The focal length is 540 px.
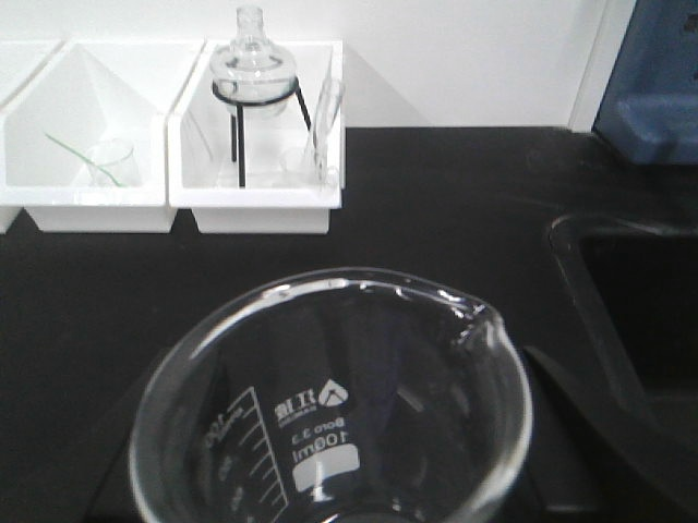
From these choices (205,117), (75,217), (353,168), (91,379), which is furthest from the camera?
(353,168)

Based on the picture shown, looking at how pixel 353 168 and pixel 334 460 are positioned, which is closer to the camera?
pixel 334 460

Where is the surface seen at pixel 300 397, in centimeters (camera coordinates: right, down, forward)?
(-1.1, 3.5, 12.3)

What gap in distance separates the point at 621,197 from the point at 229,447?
0.586 m

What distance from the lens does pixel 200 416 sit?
0.329 feet

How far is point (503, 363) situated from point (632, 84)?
2.138ft

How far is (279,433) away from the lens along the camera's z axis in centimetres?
12.2

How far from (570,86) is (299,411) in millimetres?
657

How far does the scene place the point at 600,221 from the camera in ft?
1.842

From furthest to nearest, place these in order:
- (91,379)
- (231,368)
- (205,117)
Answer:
(205,117)
(91,379)
(231,368)

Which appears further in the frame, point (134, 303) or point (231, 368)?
point (134, 303)

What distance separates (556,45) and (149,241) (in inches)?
19.91

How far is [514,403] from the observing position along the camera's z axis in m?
0.092

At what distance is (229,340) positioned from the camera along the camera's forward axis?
0.361 feet

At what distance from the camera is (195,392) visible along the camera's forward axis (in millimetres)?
100

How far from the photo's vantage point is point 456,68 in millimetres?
652

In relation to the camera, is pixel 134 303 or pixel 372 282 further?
pixel 134 303

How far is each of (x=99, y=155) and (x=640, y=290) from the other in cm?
54.7

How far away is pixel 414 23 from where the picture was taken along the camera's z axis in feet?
2.022

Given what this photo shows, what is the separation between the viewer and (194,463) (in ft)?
0.317

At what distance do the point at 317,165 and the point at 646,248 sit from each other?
335 millimetres

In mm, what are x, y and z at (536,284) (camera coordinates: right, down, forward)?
(172, 38, 494)

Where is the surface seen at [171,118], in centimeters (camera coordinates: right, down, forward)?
(-16.0, -11.4, 49.4)
